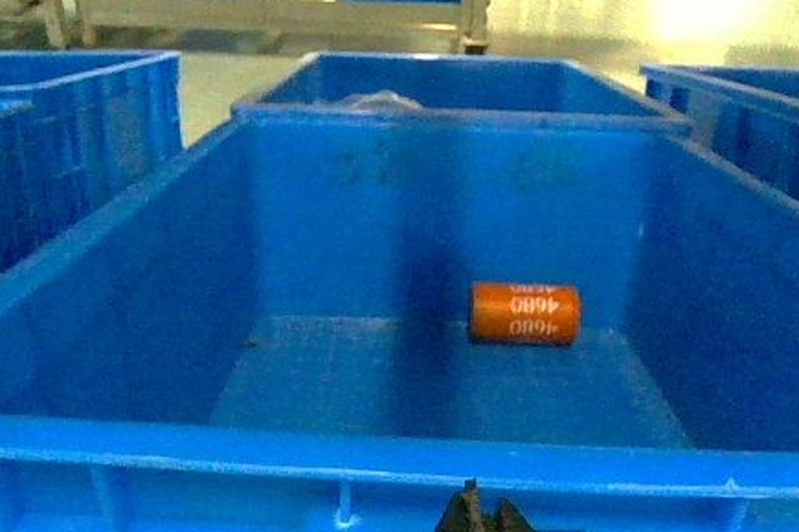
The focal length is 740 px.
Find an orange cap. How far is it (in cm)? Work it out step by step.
Position in the image: (509, 314)
Opposite edges: (471, 311), (579, 316)
Size in pixels = sqrt((579 - 471)^2 + (316 - 311)^2) = 108 px
Actual size: about 7.9 cm
Distance from the camera = focal length * actual size / size in pixels = 740 * 7.9 / 108 = 54.1 cm
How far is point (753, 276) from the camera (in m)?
0.369
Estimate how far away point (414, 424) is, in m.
0.472
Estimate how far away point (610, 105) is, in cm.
71.8
